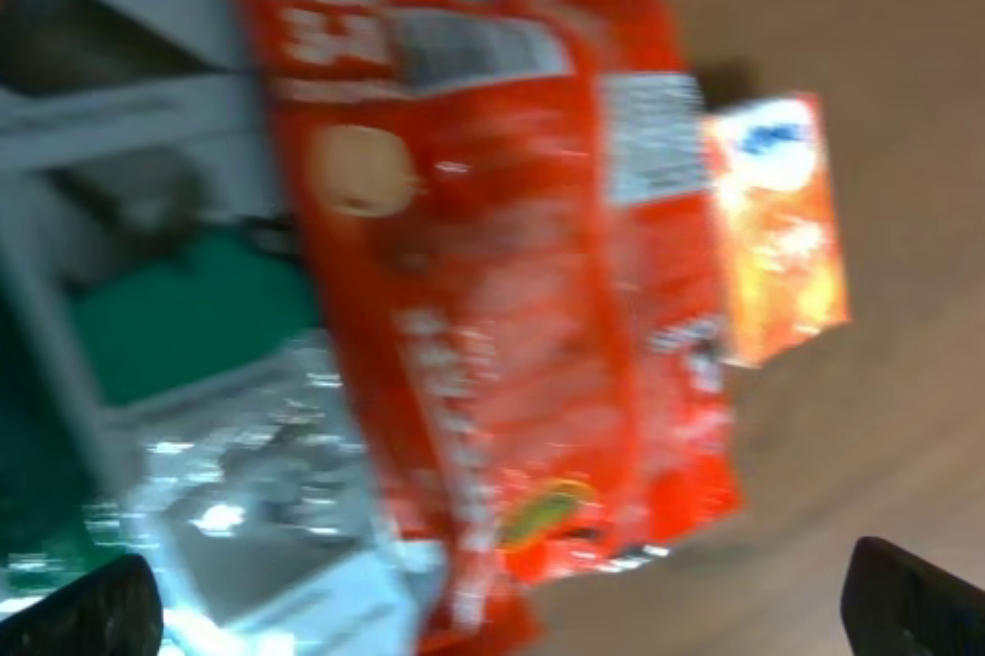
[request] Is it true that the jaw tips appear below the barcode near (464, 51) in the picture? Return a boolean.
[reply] True.
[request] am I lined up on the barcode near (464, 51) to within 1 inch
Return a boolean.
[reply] False
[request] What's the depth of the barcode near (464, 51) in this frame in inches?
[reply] Around 5.5 inches.
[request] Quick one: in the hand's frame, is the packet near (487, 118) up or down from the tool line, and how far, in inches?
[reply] Up: 2.3 inches.
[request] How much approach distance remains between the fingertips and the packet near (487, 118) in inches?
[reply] Around 3.0 inches.
